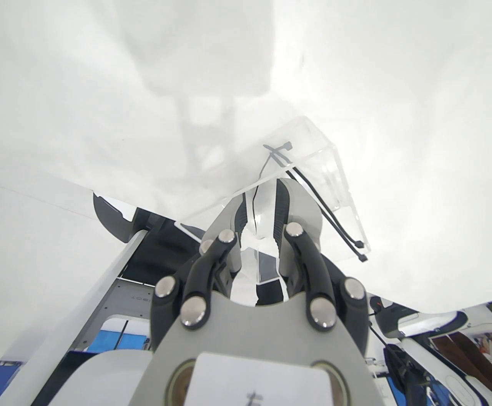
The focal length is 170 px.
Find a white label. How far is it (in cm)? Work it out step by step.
Location: (221, 380)
Endpoints: (191, 379), (329, 379)
Size in pixels = 329 − 191 = 138 px
Real size ≈ 3.7 cm
Depth = focal length × real size / size in pixels = 170 × 3.7 / 138 = 4.6 cm
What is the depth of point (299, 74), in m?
0.093
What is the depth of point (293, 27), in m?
0.081
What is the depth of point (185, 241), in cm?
56.2
